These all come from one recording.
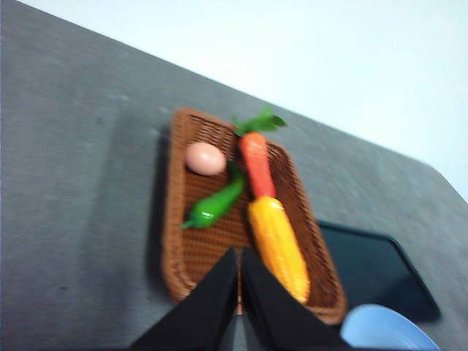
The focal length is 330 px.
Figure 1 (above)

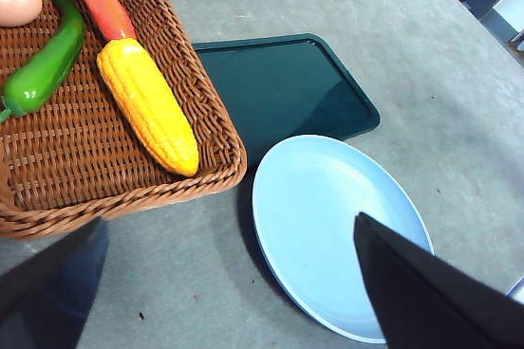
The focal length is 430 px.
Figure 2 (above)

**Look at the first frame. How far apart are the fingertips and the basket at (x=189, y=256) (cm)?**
24.2 centimeters, roughly.

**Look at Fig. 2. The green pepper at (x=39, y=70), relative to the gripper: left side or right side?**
Should be left.

